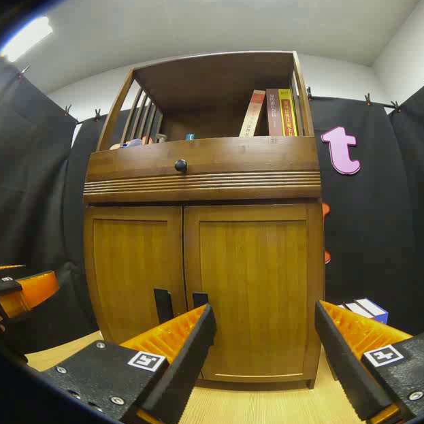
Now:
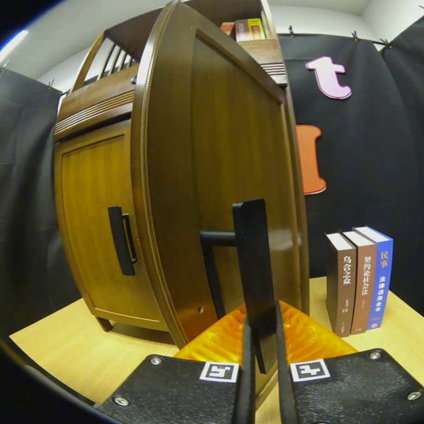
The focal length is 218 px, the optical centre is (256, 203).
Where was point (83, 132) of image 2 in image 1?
[119, 204]
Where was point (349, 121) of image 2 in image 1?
[355, 197]
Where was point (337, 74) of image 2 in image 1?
[349, 147]
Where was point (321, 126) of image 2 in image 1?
[330, 203]
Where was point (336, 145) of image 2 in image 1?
[342, 221]
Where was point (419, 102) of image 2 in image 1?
[421, 175]
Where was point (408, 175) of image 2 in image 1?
[403, 246]
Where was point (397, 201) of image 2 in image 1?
[392, 269]
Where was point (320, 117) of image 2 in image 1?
[330, 193]
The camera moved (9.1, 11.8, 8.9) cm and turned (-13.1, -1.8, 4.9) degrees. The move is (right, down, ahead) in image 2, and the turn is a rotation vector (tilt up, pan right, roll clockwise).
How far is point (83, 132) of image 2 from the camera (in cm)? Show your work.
In image 1: (119, 204)
Lens distortion: too large to triangulate
Depth by eye ≈ 37.2 cm
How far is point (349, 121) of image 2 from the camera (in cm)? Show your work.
In image 1: (355, 197)
Lens distortion: too large to triangulate
Depth by eye ≈ 84.9 cm
